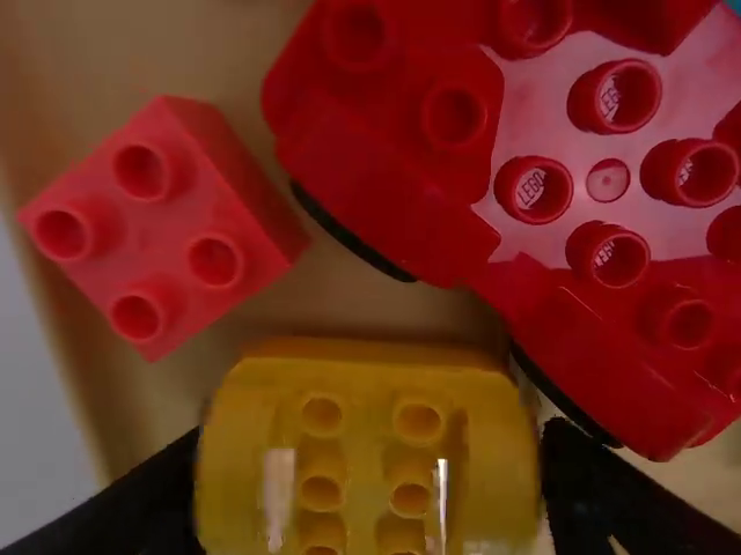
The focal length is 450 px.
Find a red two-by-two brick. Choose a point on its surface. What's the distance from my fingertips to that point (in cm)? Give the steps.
Where the fingertips would meet: at (382, 445), depth: about 9.5 cm
Red two-by-two brick: at (161, 224), depth: about 7.1 cm
Forward = object depth - fingertip depth = 7.1 - 9.5 = -2.4 cm
Right of the fingertips: about -3.5 cm
Down from the fingertips: about -4.4 cm
Distance = sqrt(forward^2 + right^2 + down^2) = sqrt((-2.4)^2 + (-3.5)^2 + (-4.4)^2) = 6.1 cm
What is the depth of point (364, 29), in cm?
6.1
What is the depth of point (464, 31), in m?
0.061
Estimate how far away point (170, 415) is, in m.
0.108
